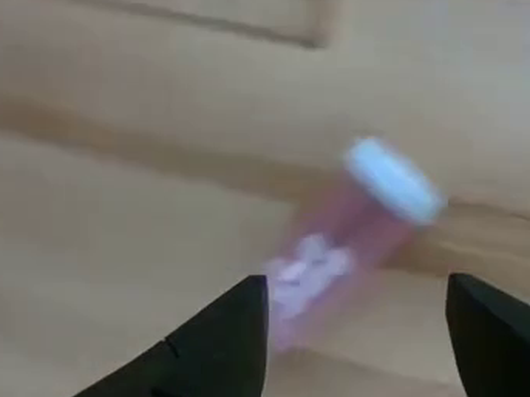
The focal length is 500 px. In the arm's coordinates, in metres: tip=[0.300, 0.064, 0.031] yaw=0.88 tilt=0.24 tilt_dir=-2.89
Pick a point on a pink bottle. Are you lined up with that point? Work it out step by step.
Pink bottle: at (383, 201)
Spot straight below the gripper: (381, 251)
Error right in the image ~ 0.000 m
Error up in the image ~ 0.016 m
Image right, in the arm's axes = (cos(yaw), sin(yaw)) = (cos(0.88), sin(0.88)) = (0.637, 0.771)
Image up, in the arm's axes = (-sin(yaw), cos(yaw)) = (-0.771, 0.637)
Move = error right * image right + error up * image up = 0.000 * (0.637, 0.771) + 0.016 * (-0.771, 0.637) = (-0.012, 0.010) m
Target = tip + move = (0.300, 0.064) + (-0.012, 0.010) = (0.288, 0.074) m
Distance to move = sqrt((-0.012)**2 + 0.010**2) = 0.016 m
Lined up (within 0.02 m)? 0.016 < 0.02, so yes
